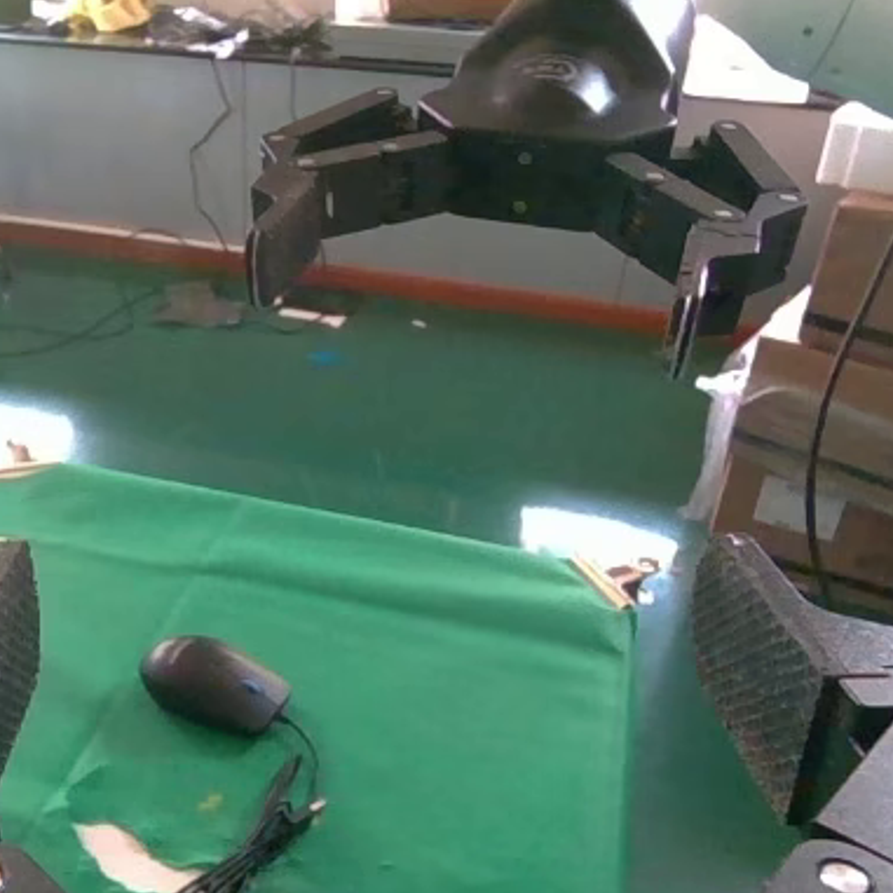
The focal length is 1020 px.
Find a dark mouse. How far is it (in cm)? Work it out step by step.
Pixel: (209, 683)
Edges: (149, 654), (275, 717)
Apparent span = sqrt((275 - 149)**2 + (717 - 654)**2) = 141 px
True span ~ 9.9 cm
Depth = focal length * true span / apparent span = 1020 * 9.9 / 141 = 71.6 cm
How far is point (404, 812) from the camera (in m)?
0.66
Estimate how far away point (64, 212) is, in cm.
341.4
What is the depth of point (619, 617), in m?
0.84
